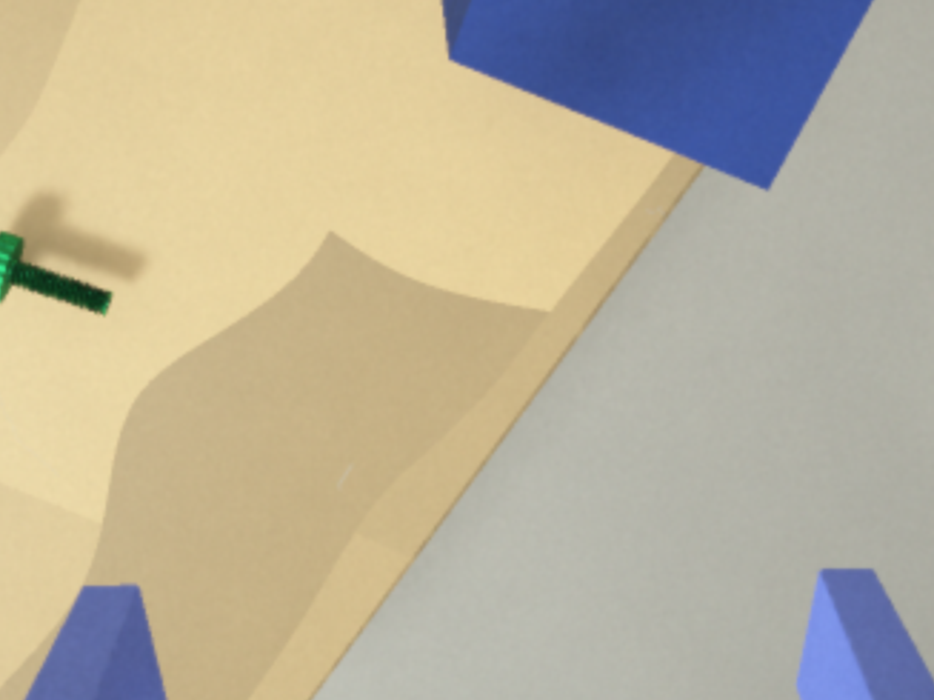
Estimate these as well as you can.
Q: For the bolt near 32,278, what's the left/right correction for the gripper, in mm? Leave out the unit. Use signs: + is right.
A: -91
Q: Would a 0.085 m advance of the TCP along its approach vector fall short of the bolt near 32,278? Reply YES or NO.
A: YES
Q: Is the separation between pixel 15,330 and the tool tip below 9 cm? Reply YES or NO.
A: NO
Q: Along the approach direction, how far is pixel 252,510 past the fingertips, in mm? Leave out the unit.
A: 119
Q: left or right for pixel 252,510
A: left
